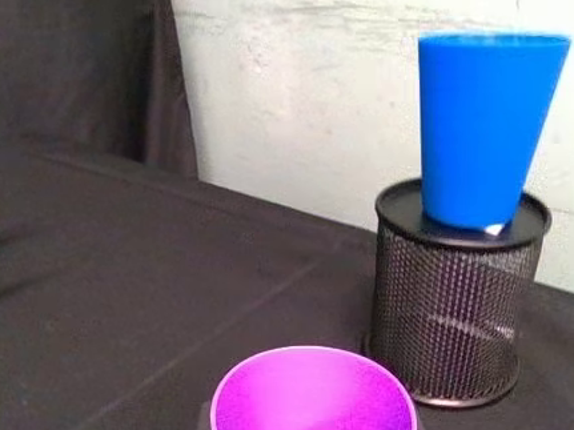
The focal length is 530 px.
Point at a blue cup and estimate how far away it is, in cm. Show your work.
Location: (488, 83)
Edges: (421, 131), (541, 131)
Span in the image = 541 - 421 = 120 px
Physical span: about 5.0 cm
Distance from the camera = focal length * physical span / span in the image = 530 * 5.0 / 120 = 22.1 cm
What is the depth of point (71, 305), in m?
0.371
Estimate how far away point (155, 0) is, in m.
0.862
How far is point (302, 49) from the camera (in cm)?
77.2
